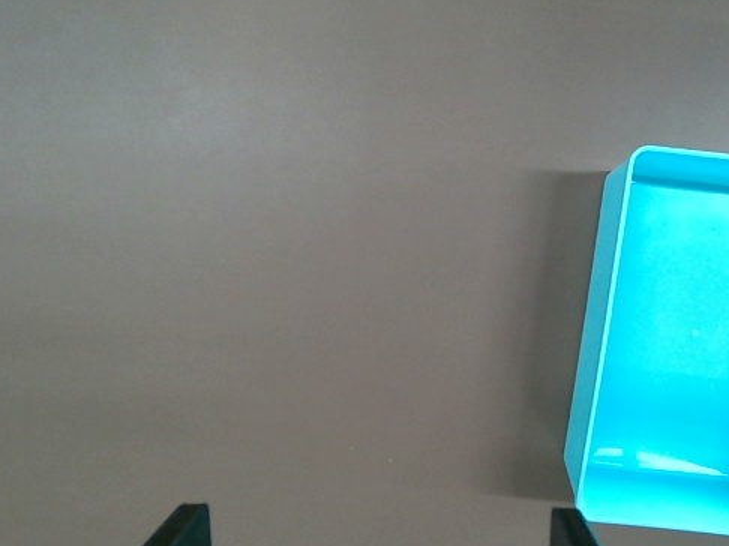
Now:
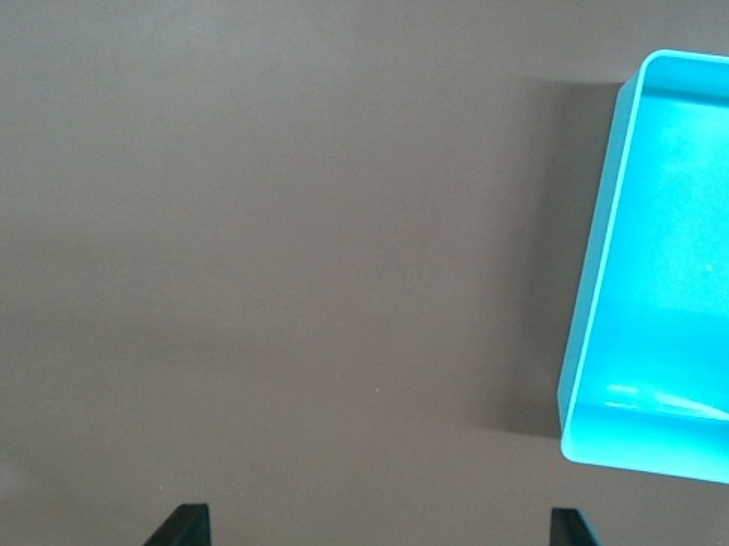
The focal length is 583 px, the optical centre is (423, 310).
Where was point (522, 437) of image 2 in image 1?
[532, 501]
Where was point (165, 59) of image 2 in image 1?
[192, 155]
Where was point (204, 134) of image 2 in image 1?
[227, 221]
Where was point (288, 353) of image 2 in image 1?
[303, 427]
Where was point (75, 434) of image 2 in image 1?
[83, 517]
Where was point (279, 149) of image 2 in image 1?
[298, 234]
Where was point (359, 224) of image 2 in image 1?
[372, 301]
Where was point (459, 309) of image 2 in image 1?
[468, 379]
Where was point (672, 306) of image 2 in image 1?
[665, 370]
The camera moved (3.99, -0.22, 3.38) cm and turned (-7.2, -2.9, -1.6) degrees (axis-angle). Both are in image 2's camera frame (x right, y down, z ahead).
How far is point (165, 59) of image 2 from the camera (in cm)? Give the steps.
In image 1: (192, 155)
Lens distortion: small
With the camera's turn undone = (192, 155) rotated by (7.2, 2.9, 1.6) degrees = (222, 71)
Shift in x = 222 - 165 = 57 px
Pixels from centre = 222 - 423 = -201 px
Depth = (focal length · move right - pixels from centre · move ahead) / shift = (583 · 3.99 - (-201) · 3.38) / 57 = (2326.17 - (-679.38)) / 57 = 3005.55 / 57 = 52.7 cm
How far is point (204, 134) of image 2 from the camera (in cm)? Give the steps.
In image 1: (227, 221)
Lens distortion: small
With the camera's turn undone = (227, 221) rotated by (7.2, 2.9, 1.6) degrees = (258, 141)
Shift in x = 258 - 204 = 54 px
Pixels from centre = 258 - 423 = -165 px
Depth = (focal length · move right - pixels from centre · move ahead) / shift = (583 · 3.99 - (-165) · 3.38) / 54 = (2326.17 - (-557.7)) / 54 = 2883.87 / 54 = 53.4 cm
